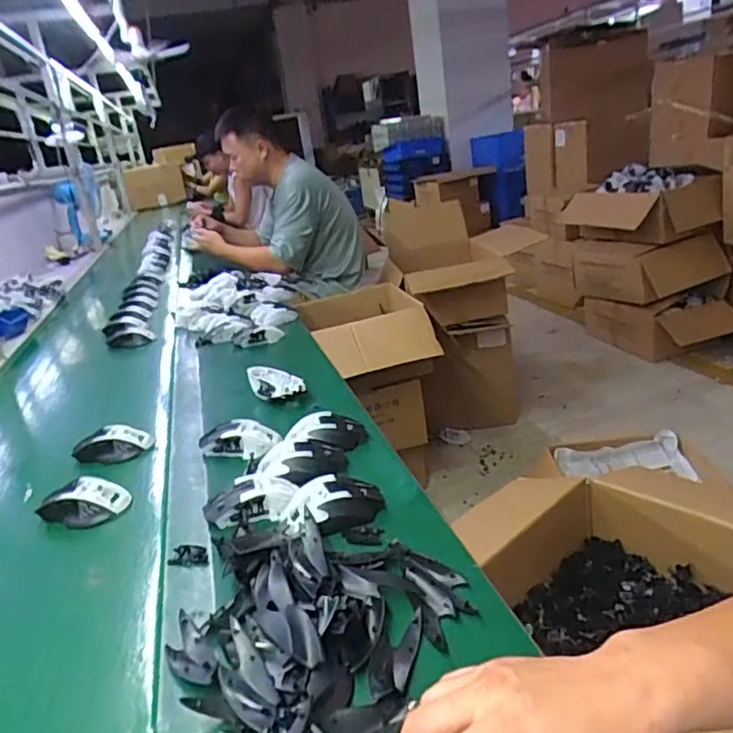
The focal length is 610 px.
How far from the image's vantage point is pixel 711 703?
0.35m

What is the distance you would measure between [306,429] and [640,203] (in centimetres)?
173.9

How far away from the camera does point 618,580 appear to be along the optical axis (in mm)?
1111

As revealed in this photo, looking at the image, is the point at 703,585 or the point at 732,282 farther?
the point at 732,282

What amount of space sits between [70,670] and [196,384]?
60.7 cm

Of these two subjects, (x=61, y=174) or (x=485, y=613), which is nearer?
(x=485, y=613)

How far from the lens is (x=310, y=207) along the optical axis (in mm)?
1935

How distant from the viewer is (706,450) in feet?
6.03

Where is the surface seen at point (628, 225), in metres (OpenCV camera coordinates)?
(0.907, -0.489, 2.101)

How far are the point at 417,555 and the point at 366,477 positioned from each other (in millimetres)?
179

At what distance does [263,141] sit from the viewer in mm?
1886

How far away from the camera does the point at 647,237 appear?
2.10m

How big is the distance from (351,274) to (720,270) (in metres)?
1.31

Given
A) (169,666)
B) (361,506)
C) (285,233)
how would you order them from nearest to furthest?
(169,666) < (361,506) < (285,233)

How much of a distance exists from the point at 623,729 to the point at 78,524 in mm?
628

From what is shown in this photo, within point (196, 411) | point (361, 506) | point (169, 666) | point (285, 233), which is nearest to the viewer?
point (169, 666)

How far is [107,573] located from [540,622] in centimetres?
74.9

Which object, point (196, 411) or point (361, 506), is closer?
point (361, 506)

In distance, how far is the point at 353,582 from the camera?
55.5cm

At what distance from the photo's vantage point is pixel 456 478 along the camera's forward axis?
1.93 meters

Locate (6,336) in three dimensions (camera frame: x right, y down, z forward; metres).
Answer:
(-0.917, -0.077, 1.547)

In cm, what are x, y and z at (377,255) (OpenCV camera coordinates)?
(5.1, -51.2, 281.2)

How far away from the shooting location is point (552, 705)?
1.139ft
